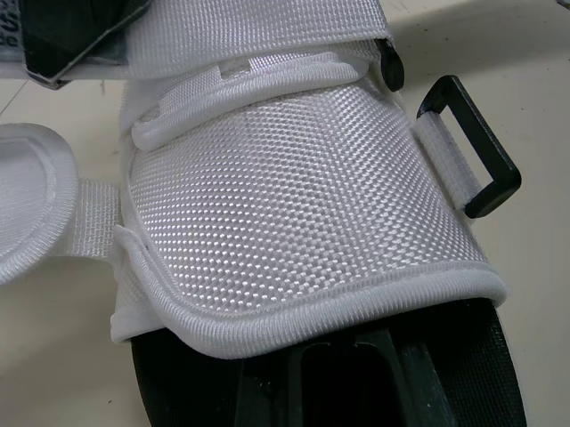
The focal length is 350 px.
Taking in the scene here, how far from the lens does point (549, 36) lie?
16.9 cm

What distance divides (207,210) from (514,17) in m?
0.207

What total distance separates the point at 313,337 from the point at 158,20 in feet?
0.257

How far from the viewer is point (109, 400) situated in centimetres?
9.6

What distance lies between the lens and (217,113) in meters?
0.080

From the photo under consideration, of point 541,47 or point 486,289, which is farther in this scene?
point 541,47

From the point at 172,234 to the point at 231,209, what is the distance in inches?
0.57

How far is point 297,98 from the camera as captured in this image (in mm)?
80

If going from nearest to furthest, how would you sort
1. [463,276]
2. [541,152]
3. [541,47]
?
[463,276] < [541,152] < [541,47]

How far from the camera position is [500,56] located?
0.166 m

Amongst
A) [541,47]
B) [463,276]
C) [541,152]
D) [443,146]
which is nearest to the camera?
[463,276]

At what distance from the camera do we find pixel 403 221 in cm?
6.8

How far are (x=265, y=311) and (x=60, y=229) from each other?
0.206 ft

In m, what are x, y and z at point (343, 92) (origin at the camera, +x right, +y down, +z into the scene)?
(0.013, -0.028, 0.082)

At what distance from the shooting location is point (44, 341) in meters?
0.112

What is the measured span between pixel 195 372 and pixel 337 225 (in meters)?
0.044

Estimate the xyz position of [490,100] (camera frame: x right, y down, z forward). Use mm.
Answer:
(86, -48, 147)

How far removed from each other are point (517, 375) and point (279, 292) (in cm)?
6.3

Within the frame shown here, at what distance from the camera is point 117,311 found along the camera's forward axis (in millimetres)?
86

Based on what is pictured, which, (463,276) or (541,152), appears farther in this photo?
(541,152)

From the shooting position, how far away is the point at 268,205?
0.069 meters

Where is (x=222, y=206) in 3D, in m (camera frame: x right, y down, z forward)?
(-0.013, -0.002, 0.072)
